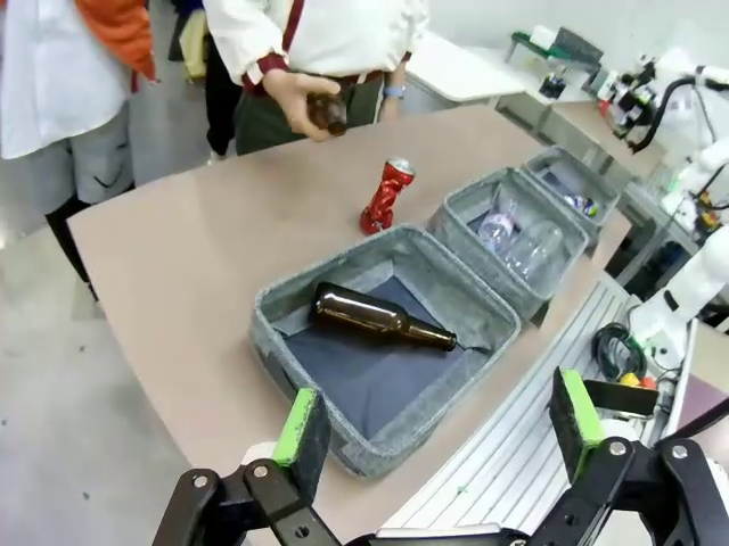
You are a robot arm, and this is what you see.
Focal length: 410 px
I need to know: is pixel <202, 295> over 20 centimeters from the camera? Yes.
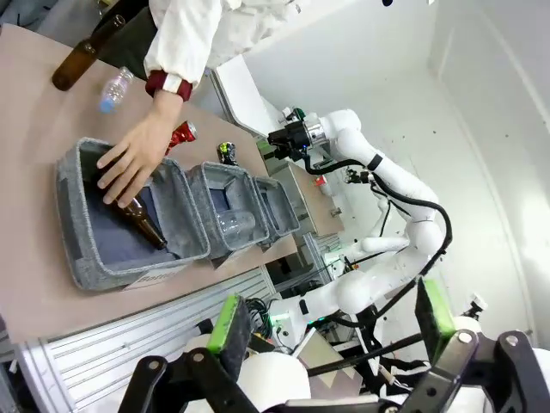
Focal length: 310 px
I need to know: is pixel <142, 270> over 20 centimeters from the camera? Yes.
